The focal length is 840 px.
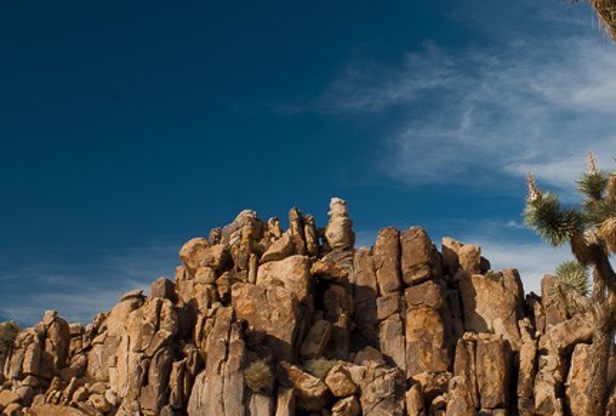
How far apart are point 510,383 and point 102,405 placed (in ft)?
58.5

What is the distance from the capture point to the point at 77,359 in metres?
42.0

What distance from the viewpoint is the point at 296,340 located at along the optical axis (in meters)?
38.3

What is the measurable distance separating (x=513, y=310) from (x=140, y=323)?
56.7 ft

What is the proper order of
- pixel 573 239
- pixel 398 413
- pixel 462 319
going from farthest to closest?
pixel 462 319 > pixel 398 413 > pixel 573 239

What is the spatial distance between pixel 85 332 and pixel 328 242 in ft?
43.4

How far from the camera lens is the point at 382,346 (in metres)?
40.0

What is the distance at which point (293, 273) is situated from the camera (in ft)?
133

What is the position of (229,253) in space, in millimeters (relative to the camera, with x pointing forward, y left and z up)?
(44107, 4029, -2432)

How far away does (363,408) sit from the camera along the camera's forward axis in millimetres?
34331

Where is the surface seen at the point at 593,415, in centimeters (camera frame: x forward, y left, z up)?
(1541, -544, -395)

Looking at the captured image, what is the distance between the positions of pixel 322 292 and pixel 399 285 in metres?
3.85

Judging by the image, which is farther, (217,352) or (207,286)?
(207,286)

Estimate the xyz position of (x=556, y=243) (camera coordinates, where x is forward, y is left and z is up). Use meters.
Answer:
(15.51, -4.72, -0.69)

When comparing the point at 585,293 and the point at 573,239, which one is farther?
the point at 585,293

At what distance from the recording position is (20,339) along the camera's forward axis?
141 feet

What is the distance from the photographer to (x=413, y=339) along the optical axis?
3900 cm

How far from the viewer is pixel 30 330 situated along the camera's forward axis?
4310 cm

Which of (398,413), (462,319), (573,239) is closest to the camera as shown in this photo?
(573,239)

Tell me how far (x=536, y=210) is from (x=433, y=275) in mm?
26632

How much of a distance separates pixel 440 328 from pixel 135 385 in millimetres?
13969

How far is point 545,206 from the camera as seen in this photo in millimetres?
15042

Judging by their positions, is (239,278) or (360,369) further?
(239,278)
